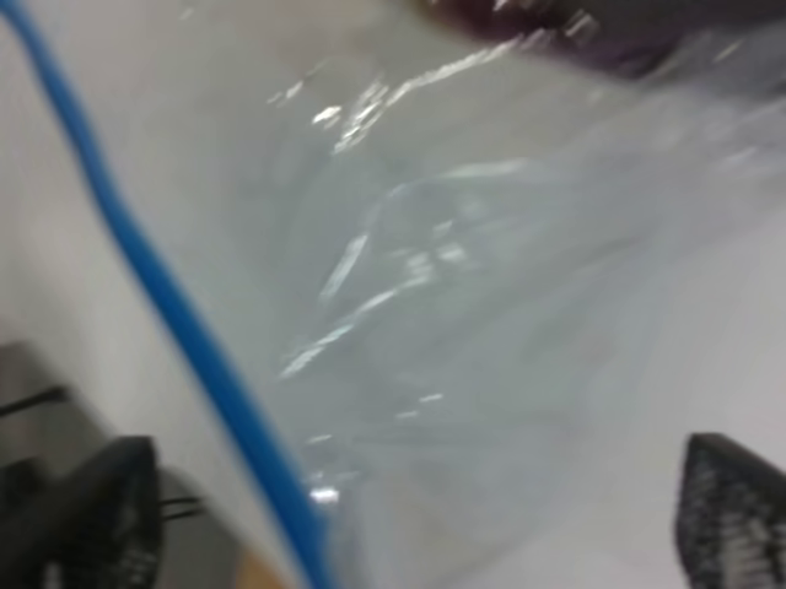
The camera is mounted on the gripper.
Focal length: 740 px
tool tip to the strip near (161,296) along axis	0.284 m
the strip near (161,296) offset from gripper (L/R)	0.131 m left
